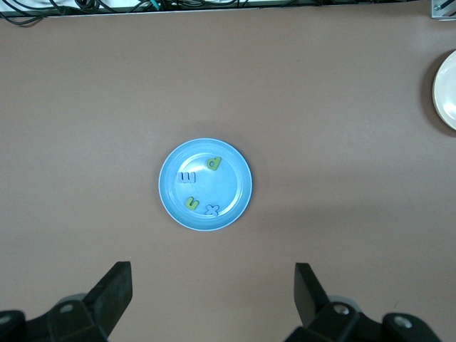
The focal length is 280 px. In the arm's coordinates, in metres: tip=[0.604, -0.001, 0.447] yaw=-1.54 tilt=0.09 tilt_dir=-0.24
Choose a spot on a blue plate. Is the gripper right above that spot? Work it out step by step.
Blue plate: pixel (233, 187)
Where the gripper would land: (221, 201)
Gap right in the image ≈ 0.027 m
Gap up in the image ≈ 0.029 m
Image right, in the arm's axes = (cos(yaw), sin(yaw)) = (cos(-1.54), sin(-1.54)) = (0.031, -1.000)
Image up, in the arm's axes = (-sin(yaw), cos(yaw)) = (1.000, 0.031)
Move = gap right × image right + gap up × image up = 0.027 × (0.031, -1.000) + 0.029 × (1.000, 0.031) = (0.030, -0.026) m
Target = tip + move = (0.604, -0.001) + (0.030, -0.026) = (0.634, -0.027) m
Length of the move = √(0.030² + (-0.026)²) = 0.040 m
Lined up (within 0.02 m)? 0.040 ≥ 0.02, so no
